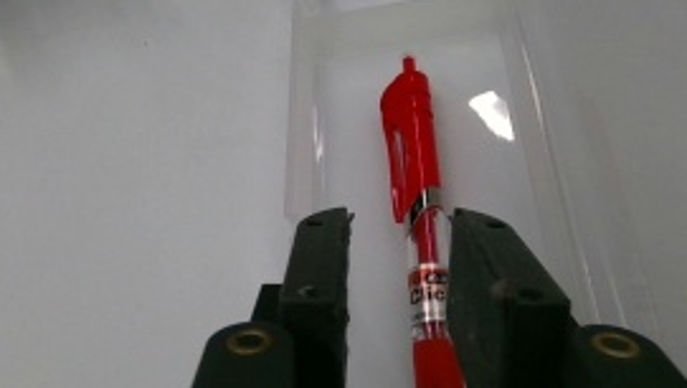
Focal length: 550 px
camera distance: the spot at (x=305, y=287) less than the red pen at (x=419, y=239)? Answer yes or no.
Yes
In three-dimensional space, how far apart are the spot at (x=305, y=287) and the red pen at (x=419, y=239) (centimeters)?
7.3cm
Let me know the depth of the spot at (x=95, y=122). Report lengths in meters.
0.212m
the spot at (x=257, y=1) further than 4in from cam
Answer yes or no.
Yes
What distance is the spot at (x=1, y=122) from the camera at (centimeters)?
22.3cm
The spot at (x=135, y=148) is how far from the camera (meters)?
0.201m
